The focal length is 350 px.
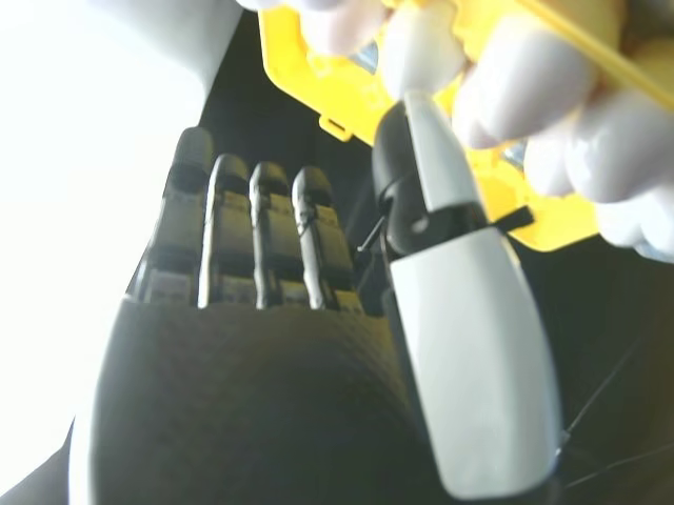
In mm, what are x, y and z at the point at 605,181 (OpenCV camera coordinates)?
(102, -38, 137)

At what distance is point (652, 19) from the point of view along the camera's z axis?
0.118 m

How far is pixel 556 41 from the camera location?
0.379 ft

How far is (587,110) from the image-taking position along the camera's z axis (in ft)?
0.435

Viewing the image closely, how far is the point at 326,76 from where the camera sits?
0.922 feet

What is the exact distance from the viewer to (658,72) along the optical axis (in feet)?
0.379

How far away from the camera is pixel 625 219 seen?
16.7 cm

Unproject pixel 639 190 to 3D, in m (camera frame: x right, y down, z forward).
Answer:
(0.118, -0.035, 0.138)

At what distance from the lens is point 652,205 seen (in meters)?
0.149

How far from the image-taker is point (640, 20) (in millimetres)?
120

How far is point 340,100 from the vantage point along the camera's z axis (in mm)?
283

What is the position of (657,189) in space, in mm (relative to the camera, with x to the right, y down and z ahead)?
(129, -37, 142)
